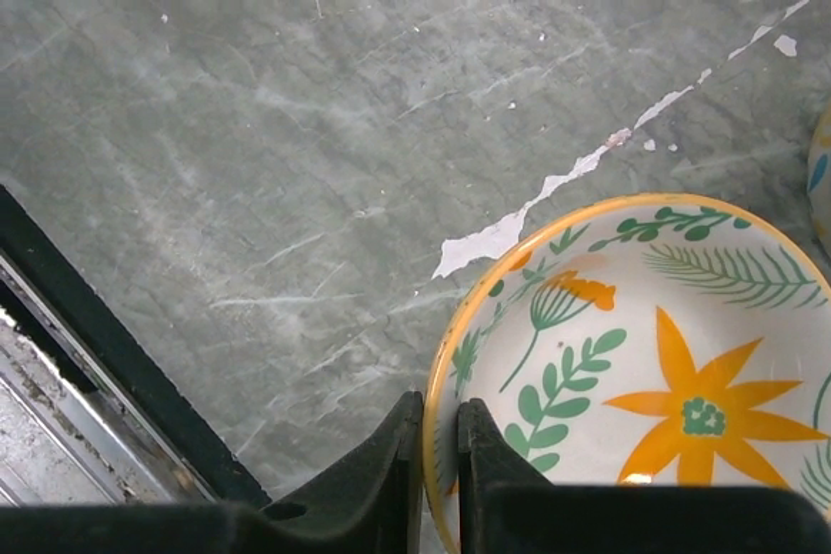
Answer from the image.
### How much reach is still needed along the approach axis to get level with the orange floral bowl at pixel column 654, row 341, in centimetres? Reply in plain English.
The orange floral bowl at pixel column 654, row 341 lies ahead of the gripper tips, along the gripper axis, by 3.3 cm.

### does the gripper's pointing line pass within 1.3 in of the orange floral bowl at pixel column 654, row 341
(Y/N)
N

